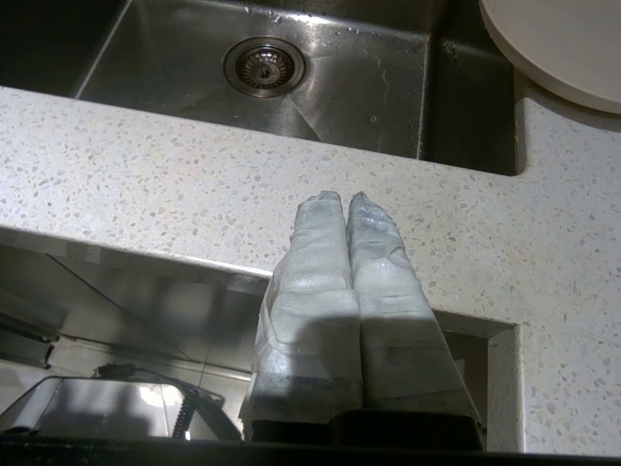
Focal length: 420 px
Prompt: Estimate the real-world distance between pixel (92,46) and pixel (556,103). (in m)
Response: 0.576 meters

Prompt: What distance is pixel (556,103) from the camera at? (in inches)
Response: 11.9 inches

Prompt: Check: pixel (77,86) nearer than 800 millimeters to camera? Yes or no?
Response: Yes

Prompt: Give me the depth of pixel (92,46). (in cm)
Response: 57.1 centimeters

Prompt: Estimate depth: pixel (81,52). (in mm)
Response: 552 millimeters

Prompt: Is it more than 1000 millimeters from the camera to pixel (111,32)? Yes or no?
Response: No

